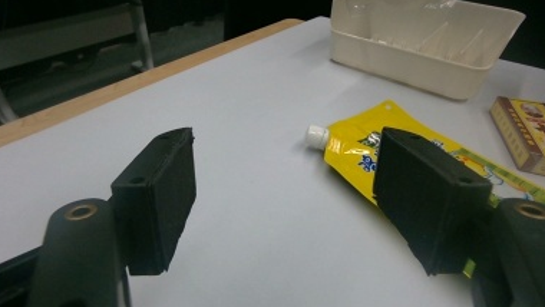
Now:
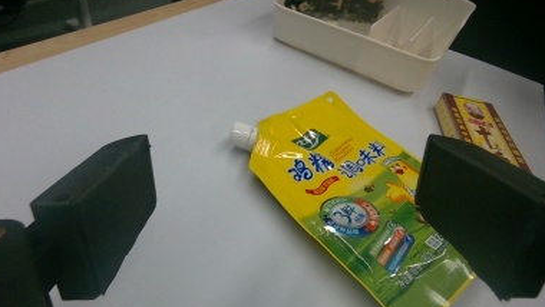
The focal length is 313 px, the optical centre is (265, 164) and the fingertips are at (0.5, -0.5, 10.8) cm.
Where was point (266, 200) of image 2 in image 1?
[341, 188]
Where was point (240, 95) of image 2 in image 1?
[307, 107]
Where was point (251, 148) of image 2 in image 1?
[324, 146]
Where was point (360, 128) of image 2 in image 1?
[418, 129]
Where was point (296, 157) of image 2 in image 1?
[363, 153]
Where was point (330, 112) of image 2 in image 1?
[389, 117]
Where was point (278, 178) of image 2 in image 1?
[351, 170]
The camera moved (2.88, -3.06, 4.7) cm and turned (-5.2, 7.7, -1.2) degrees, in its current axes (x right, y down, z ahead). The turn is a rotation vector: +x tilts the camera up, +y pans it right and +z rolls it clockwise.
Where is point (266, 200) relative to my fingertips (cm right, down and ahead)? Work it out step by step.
Same point in image 1: (341, 188)
Lens distortion: small
Without the rotation = (341, 188) rotated by (5.2, -7.7, 1.2) degrees = (297, 160)
Disparity in y = 160 - 200 = -40 px
Pixels from centre = 160 - 164 = -4 px
Depth = (focal length * move down - pixels from centre * move ahead) / disparity = (313 * (-3.06) - (-4) * 4.7) / (-40) = (-957.78 - (-18.8)) / (-40) = -938.98 / (-40) = 23.5 cm
Right of the camera = (x - centre x) * depth / focal length = (266 - 265) * 23.5 / 313 = 0.1 cm
Down from the camera = (y - centre y) * depth / focal length = (200 - 164) * 23.5 / 313 = 2.7 cm
From the fingertips = (right, down, depth) - fingertips = (0.1, 2.7, 23.5) - (0.5, -0.5, 10.8) = (-0.4, 3.2, 12.7) cm
Is that point where the fingertips would close? no
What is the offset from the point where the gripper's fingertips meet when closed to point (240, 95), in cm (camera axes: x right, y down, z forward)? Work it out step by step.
Same point in image 1: (307, 107)
Lens distortion: small
Without the rotation = (307, 107) rotated by (5.2, -7.7, 1.2) degrees = (267, 78)
Disparity in x = 267 - 240 = 27 px
Pixels from centre = 267 - 265 = 2 px
Depth = (focal length * move right - pixels from centre * move ahead) / disparity = (313 * 2.88 - 2 * 4.7) / 27 = (901.44 - 9.4) / 27 = 892.04 / 27 = 33.0 cm
Right of the camera = (x - centre x) * depth / focal length = (240 - 265) * 33.0 / 313 = -2.6 cm
Down from the camera = (y - centre y) * depth / focal length = (95 - 164) * 33.0 / 313 = -7.3 cm
From the fingertips = (right, down, depth) - fingertips = (-2.6, -7.3, 33.0) - (0.5, -0.5, 10.8) = (-3.1, -6.8, 22.2) cm
Is that point where the fingertips would close? no
